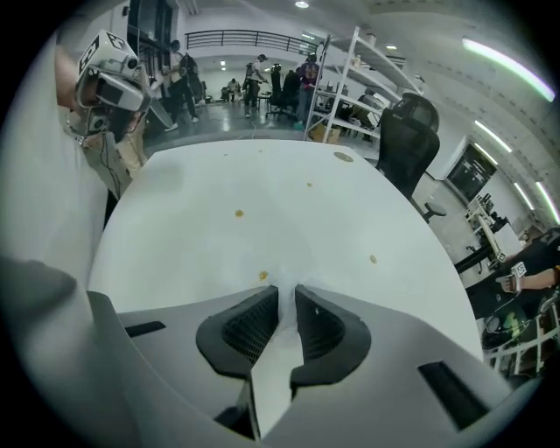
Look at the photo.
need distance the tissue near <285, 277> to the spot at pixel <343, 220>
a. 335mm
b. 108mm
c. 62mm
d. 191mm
b

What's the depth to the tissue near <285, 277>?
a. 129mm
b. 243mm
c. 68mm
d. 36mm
a

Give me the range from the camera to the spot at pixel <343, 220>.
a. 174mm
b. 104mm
a

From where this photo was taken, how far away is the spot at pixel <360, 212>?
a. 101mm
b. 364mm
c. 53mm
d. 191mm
d

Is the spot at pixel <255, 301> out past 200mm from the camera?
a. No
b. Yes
a

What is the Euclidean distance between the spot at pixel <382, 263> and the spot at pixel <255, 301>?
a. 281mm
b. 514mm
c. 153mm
c

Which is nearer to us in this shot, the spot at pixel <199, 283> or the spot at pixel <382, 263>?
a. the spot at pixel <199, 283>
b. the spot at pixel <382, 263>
a

